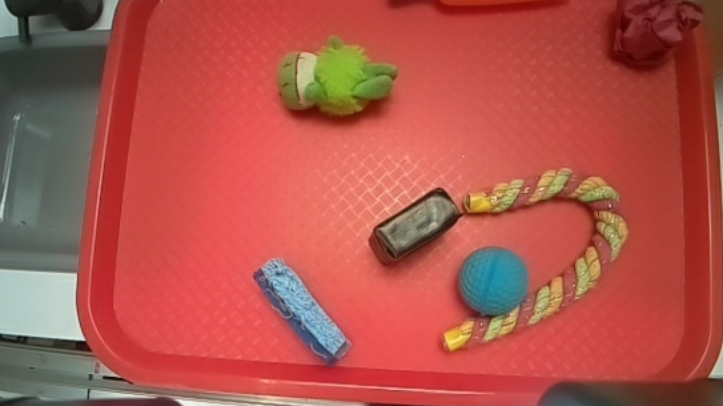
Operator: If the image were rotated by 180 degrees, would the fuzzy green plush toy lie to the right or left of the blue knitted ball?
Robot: right
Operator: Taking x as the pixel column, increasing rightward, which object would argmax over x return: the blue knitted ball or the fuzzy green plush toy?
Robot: the blue knitted ball
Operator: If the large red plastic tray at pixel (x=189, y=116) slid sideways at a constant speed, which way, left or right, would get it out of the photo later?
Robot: right
